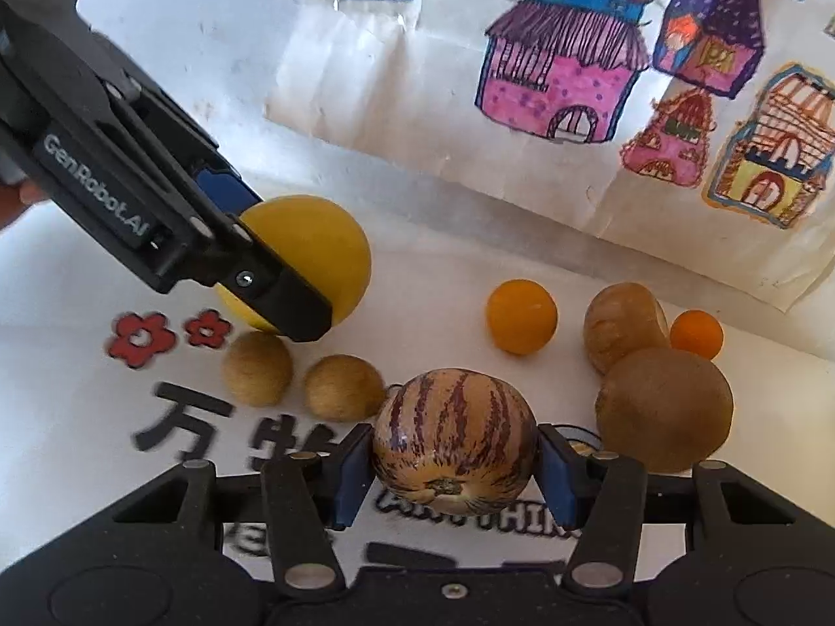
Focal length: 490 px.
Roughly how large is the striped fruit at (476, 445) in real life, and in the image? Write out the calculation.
Actual size: about 4.4 cm
Endpoints: (374, 425), (533, 457)
Size in pixels = sqrt((533 - 374)^2 + (457 - 425)^2) = 162 px
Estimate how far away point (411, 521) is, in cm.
16.4
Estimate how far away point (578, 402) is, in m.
0.227
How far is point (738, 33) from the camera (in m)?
0.187
